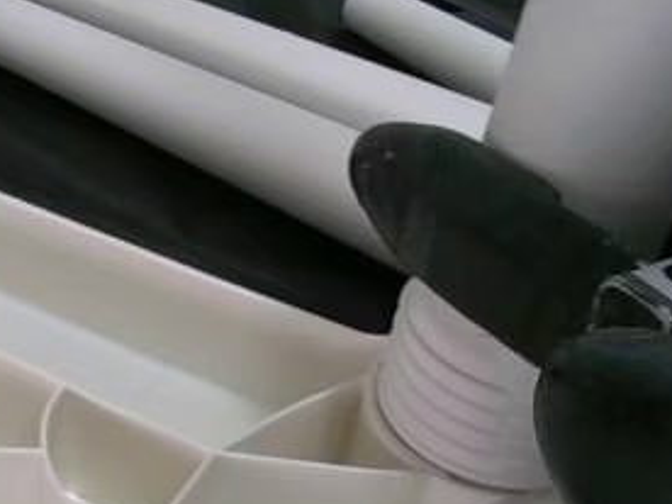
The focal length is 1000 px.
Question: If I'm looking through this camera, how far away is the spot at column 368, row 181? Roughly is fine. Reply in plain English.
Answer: Around 0.19 meters.

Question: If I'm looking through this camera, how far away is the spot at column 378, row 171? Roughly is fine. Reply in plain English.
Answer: Around 0.18 meters.

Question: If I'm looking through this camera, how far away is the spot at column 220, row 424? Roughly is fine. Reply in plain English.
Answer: Around 0.21 meters.

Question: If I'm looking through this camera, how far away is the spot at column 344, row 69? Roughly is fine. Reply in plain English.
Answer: Around 0.37 meters.

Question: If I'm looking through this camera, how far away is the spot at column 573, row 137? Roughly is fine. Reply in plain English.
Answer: Around 0.16 meters.

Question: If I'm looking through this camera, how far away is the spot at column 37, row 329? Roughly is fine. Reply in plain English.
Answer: Around 0.23 meters.

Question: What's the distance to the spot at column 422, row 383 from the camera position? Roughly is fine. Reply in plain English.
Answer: 0.19 meters or so.

